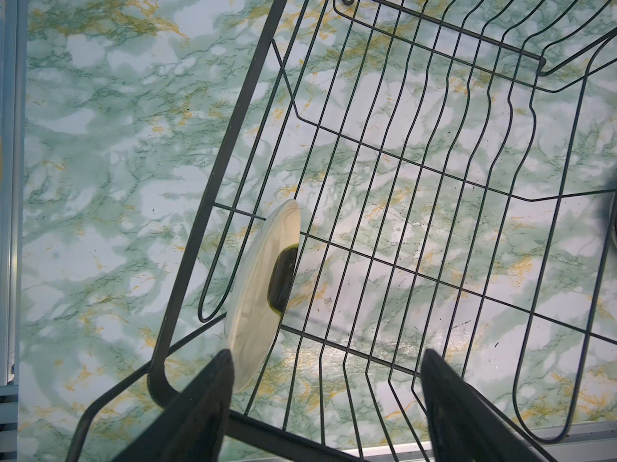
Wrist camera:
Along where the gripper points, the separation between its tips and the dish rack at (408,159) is 10.0in.
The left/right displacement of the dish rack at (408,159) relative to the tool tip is 4.2in right.
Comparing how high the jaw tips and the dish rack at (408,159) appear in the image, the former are lower.
